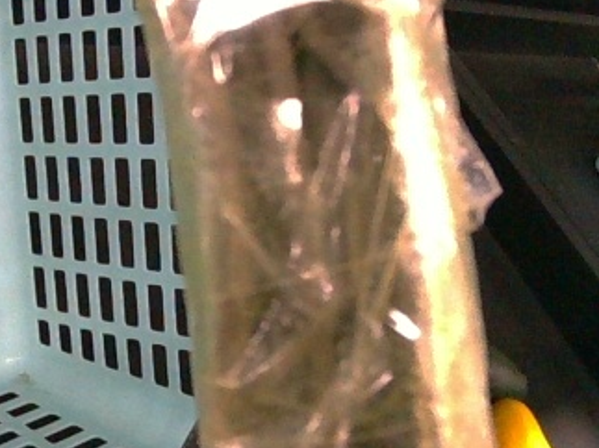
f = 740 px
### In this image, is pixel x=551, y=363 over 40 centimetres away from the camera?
Yes.

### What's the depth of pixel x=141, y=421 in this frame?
30.4 centimetres.

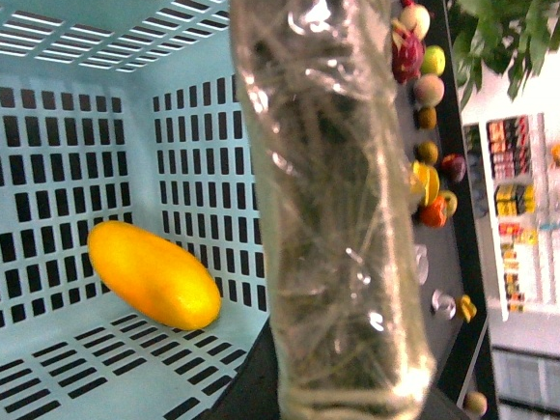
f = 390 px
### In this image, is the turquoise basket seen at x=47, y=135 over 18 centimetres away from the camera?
Yes.

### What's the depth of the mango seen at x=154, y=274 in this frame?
30.2 centimetres.

